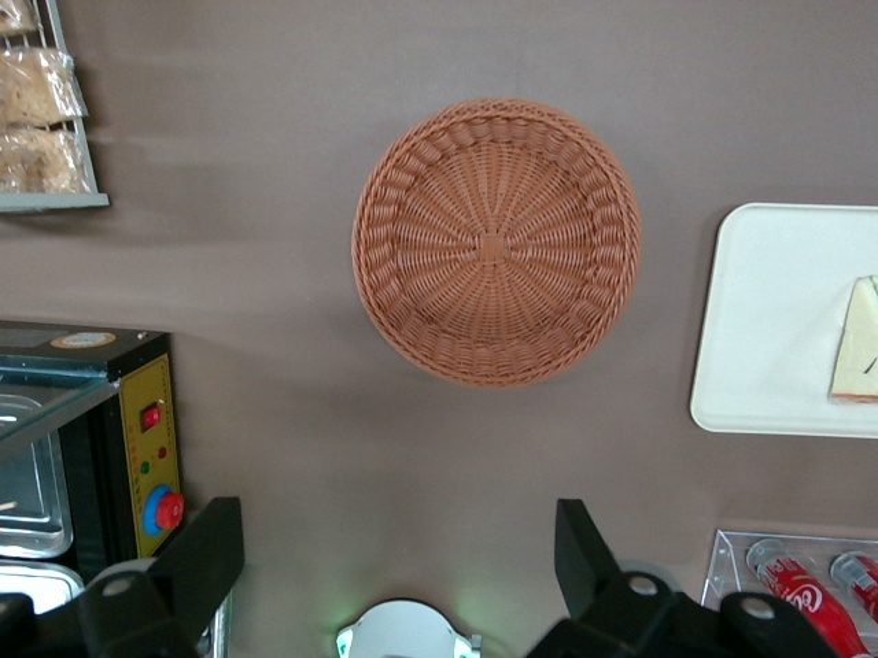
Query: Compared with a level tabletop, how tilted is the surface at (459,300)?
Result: roughly 0 degrees
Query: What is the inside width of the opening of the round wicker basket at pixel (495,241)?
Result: roughly 0.275m
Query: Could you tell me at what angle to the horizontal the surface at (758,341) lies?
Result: roughly 0 degrees
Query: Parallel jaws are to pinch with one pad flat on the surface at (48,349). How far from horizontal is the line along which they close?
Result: roughly 2 degrees
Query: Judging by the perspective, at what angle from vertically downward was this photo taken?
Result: roughly 15 degrees
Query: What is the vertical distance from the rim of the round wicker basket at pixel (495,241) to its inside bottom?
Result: roughly 0.045m
